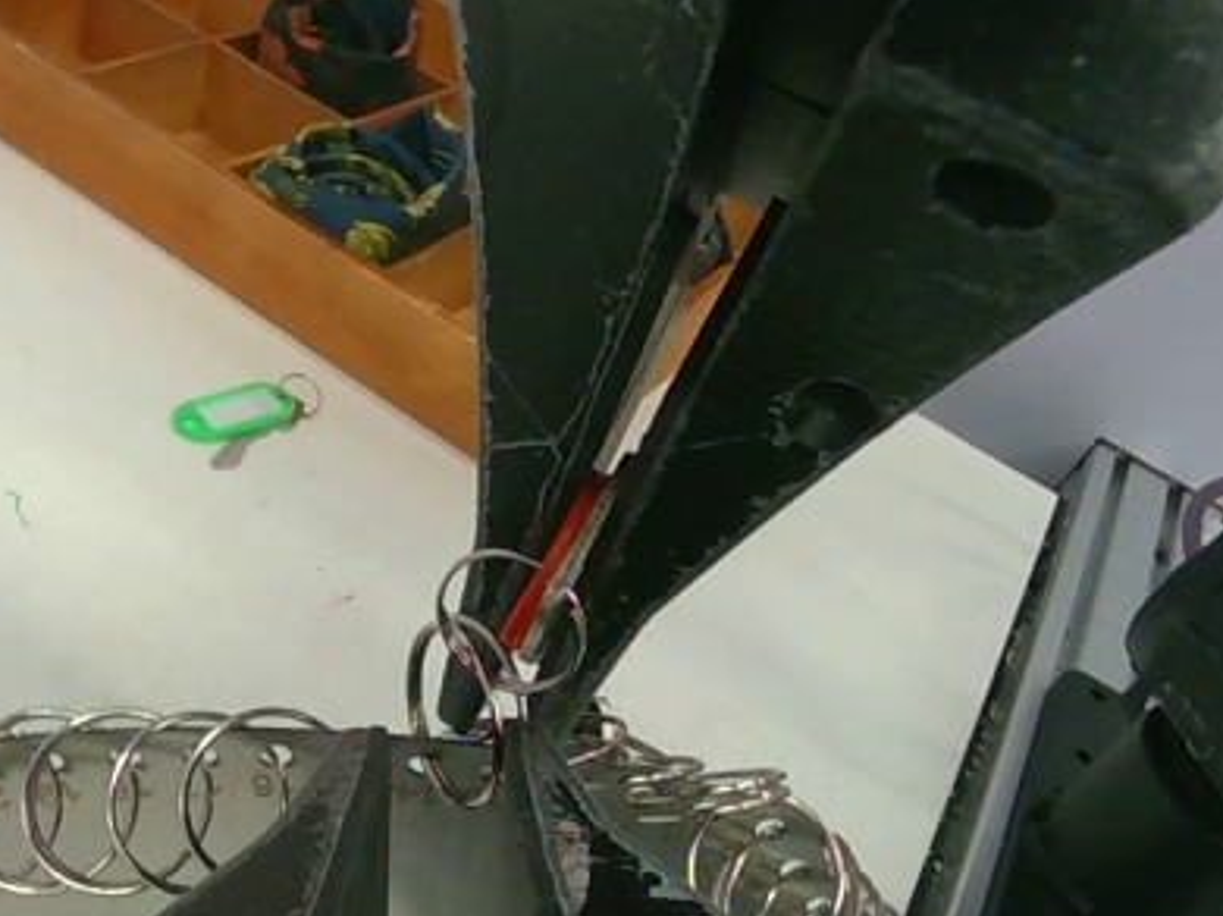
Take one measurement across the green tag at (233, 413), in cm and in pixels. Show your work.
Actual size ~ 4.9 cm
Endpoints: (174, 429), (296, 398)
Apparent size = sqrt((296 - 174)**2 + (429 - 398)**2) = 126 px
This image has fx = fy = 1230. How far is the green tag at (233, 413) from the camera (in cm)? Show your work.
Distance from the camera = focal length * actual size / apparent size = 1230 * 4.9 / 126 = 47.8 cm
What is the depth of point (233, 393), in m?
0.469
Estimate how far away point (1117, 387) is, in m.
0.620
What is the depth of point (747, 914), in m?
0.158
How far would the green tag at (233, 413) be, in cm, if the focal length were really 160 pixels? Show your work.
Distance from the camera = focal length * actual size / apparent size = 160 * 4.9 / 126 = 6.2 cm
